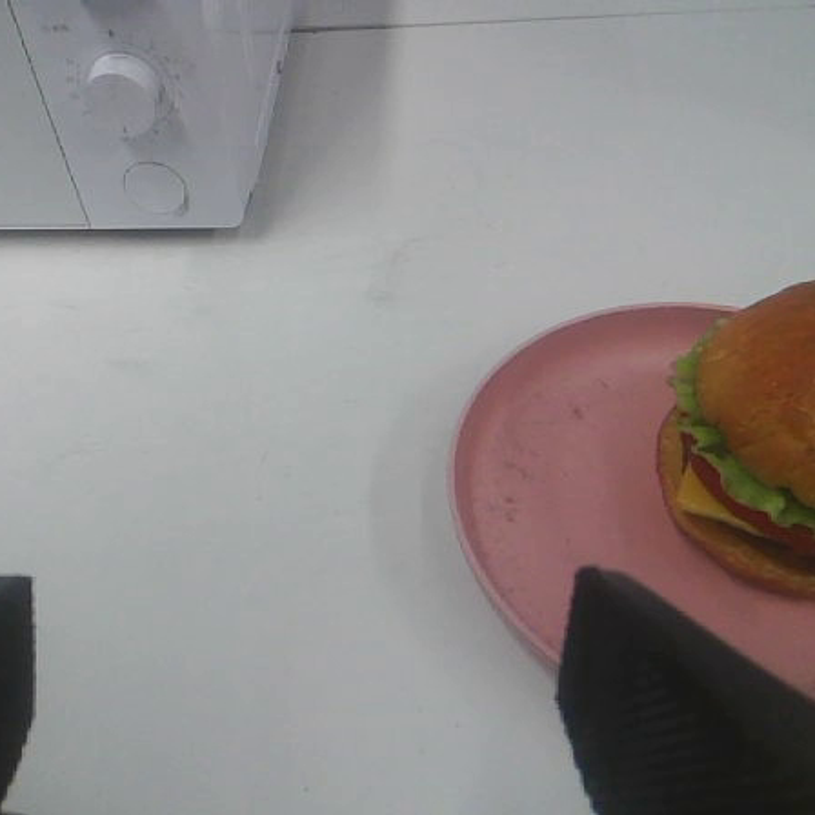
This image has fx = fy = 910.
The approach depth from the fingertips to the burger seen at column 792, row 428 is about 0.184 m.
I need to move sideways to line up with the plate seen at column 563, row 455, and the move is 0.127 m right.
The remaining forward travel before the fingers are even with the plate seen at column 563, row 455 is 0.277 m.
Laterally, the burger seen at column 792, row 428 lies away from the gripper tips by 0.172 m right.
